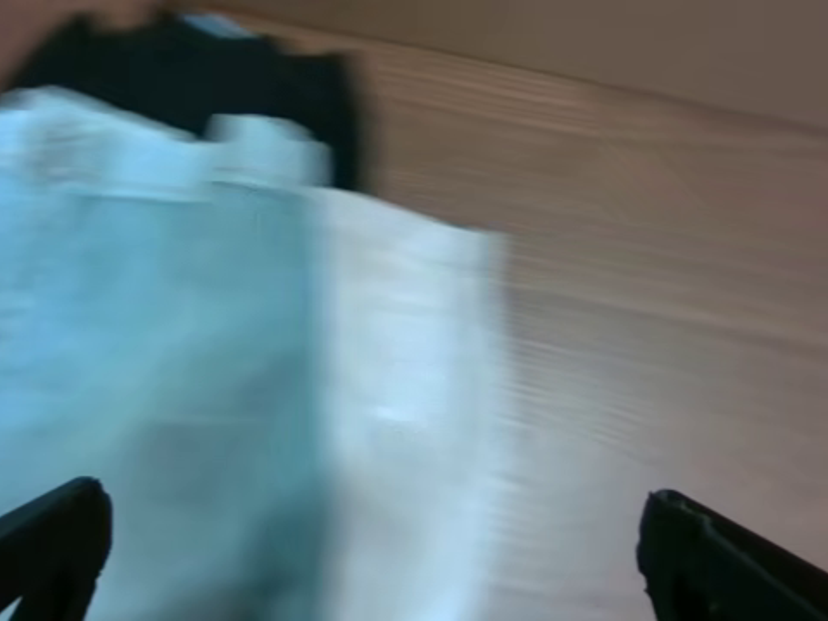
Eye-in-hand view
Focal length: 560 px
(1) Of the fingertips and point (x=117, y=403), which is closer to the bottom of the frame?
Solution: The fingertips are closer to the bottom edge than point (x=117, y=403).
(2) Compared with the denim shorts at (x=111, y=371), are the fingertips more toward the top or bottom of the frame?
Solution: The fingertips are closer to the bottom edge than the denim shorts at (x=111, y=371).
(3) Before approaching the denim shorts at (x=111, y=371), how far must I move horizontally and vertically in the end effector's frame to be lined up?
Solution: It's 5.2 in to the left and 3.0 in down.
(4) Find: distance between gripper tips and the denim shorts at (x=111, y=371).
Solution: Estimated at 8.8 in.
